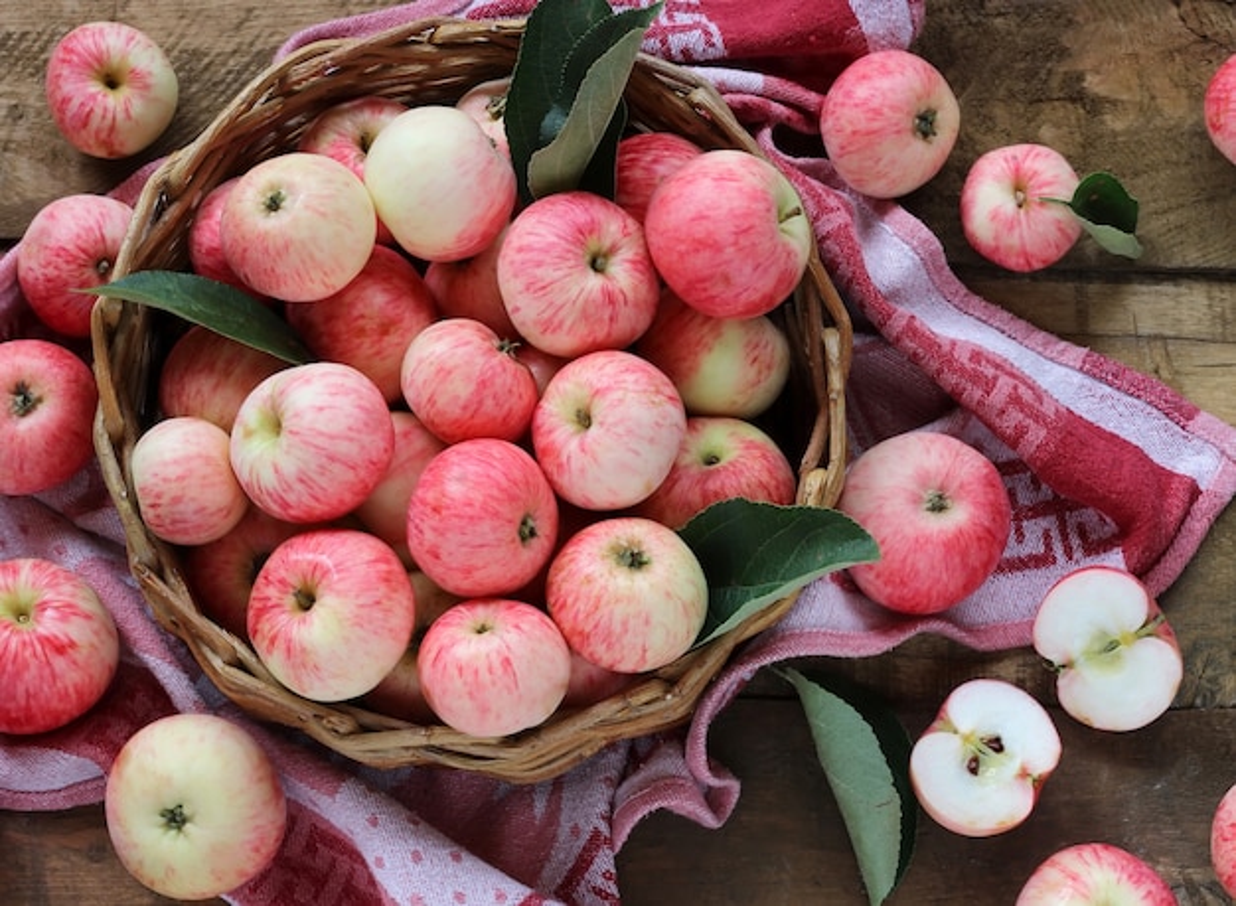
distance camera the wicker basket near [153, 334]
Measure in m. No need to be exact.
0.97

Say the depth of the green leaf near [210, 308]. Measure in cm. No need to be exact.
91

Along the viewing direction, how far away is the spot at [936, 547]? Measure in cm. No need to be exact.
96

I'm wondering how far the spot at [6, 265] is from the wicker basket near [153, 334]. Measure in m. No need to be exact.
0.08

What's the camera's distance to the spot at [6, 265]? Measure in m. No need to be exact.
0.99

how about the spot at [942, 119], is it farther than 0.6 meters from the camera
Yes

